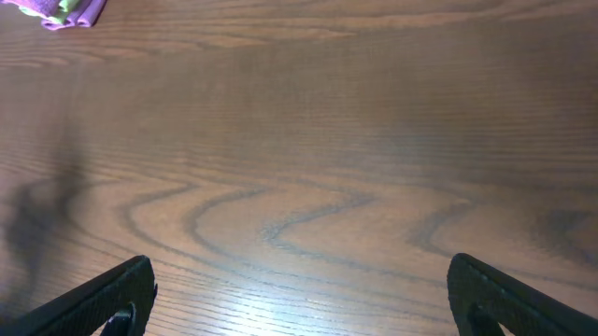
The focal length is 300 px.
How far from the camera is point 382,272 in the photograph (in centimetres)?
26.1

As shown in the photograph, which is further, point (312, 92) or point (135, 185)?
point (135, 185)

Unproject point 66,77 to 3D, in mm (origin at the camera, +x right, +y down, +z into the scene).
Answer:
(-353, -137, 462)

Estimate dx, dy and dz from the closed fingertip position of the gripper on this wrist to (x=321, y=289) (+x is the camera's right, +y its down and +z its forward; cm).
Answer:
(2.3, 7.6, 17.7)

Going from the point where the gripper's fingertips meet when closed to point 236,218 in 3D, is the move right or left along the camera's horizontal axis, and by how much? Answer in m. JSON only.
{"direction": "left", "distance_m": 0.061}

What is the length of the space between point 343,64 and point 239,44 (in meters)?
0.138

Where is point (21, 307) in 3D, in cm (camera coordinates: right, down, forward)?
(-33.8, 17.4, 37.1)

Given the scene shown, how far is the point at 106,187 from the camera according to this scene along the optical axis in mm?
380

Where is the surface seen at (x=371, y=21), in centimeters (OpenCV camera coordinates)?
(8.2, -15.8, 32.8)

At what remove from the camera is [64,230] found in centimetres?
38.4

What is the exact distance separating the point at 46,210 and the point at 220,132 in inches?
10.72

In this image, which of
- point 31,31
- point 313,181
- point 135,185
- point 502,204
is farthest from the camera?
point 31,31

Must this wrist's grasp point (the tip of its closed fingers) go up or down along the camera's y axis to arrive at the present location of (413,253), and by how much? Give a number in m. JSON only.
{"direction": "down", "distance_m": 0.039}

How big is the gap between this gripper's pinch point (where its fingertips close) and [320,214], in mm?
198

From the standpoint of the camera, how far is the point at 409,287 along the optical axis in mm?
251

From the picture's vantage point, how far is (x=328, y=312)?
26.5 cm

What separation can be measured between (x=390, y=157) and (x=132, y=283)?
0.799 ft

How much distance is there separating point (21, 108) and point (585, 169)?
70.9 centimetres

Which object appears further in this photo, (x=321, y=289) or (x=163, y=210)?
(x=163, y=210)

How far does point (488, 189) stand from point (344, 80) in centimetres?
17.0

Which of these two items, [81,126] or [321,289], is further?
[81,126]

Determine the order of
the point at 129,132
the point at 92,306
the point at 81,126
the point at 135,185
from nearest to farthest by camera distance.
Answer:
the point at 92,306, the point at 135,185, the point at 129,132, the point at 81,126

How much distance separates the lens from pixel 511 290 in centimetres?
6.8

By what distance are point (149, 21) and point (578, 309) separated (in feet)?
1.859

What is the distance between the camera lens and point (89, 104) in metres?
0.431

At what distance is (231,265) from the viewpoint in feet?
0.997

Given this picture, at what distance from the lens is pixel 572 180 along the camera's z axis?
0.775 ft
